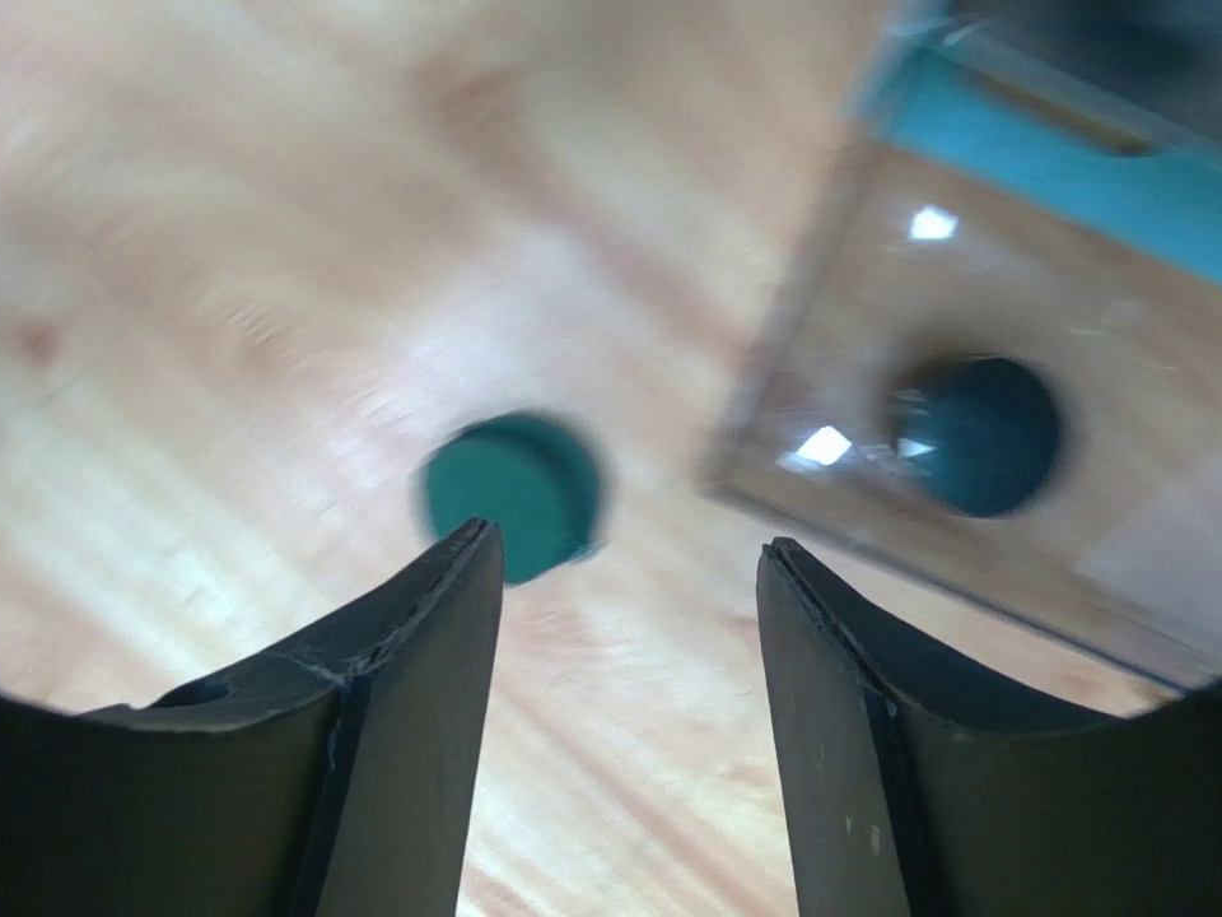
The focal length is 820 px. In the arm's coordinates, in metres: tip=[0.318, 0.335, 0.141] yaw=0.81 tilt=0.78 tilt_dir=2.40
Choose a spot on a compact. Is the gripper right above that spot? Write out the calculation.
Compact: at (514, 494)
Where the gripper would land: (645, 470)
Gap right in the image ≈ -0.040 m
Gap up in the image ≈ -0.005 m
Image right, in the arm's axes = (cos(yaw), sin(yaw)) = (cos(0.81), sin(0.81)) = (0.689, 0.724)
Image up, in the arm's axes = (-sin(yaw), cos(yaw)) = (-0.724, 0.689)
Move = gap right × image right + gap up × image up = -0.040 × (0.689, 0.724) + (-0.005) × (-0.724, 0.689) = (-0.024, -0.032) m
New position = tip + move = (0.318, 0.335) + (-0.024, -0.032) = (0.294, 0.303) m
Length of the move = √((-0.024)² + (-0.032)²) = 0.040 m
Lined up (within 0.02 m)? 0.040 ≥ 0.02, so no
